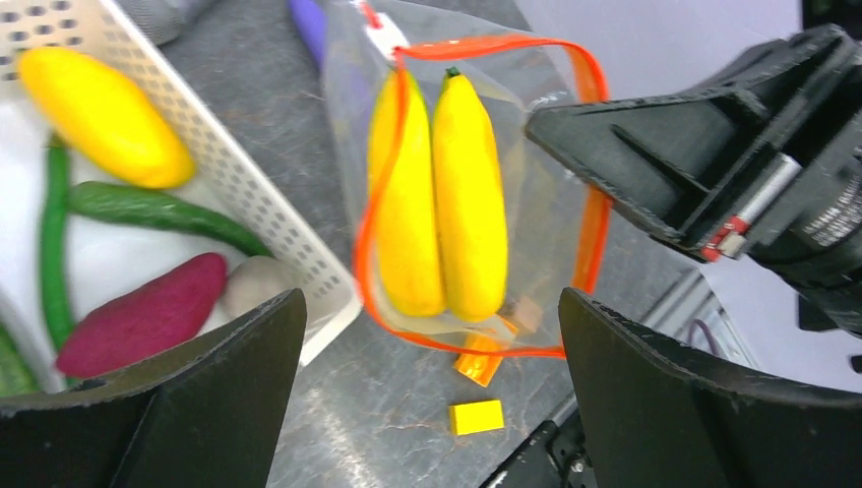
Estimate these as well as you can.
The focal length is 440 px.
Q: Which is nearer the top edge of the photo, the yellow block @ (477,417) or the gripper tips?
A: The gripper tips are nearer the top of the photo than the yellow block @ (477,417).
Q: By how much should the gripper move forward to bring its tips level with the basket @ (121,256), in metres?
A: The remaining forward travel before the fingers are even with the basket @ (121,256) is 0.116 metres.
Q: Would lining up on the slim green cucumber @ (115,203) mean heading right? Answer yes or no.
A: No
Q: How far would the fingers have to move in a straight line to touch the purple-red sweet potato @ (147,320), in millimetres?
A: Right now, the purple-red sweet potato @ (147,320) is 219 millimetres from the gripper tips.
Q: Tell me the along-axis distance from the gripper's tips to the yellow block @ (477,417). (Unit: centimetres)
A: The yellow block @ (477,417) lies ahead of the gripper tips, along the gripper axis, by 5.3 centimetres.
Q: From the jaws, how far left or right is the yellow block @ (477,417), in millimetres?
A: Measured sideways from the fingers, the position of the yellow block @ (477,417) is 38 millimetres to the right.
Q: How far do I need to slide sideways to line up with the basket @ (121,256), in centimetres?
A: The horizontal offset in the image from the tool tip to the basket @ (121,256) is 22.8 centimetres to the left.
